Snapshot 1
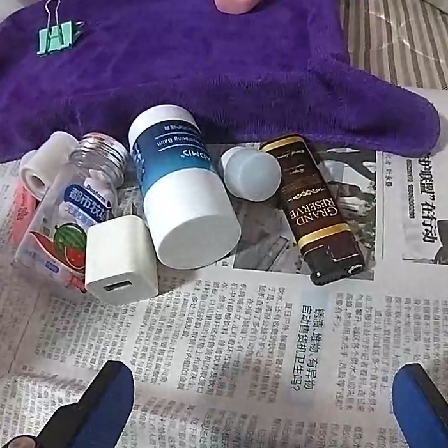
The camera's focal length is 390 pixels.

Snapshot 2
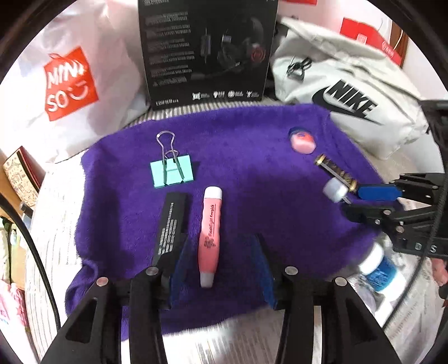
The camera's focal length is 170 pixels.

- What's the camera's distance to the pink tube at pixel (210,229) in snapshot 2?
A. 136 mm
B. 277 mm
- A
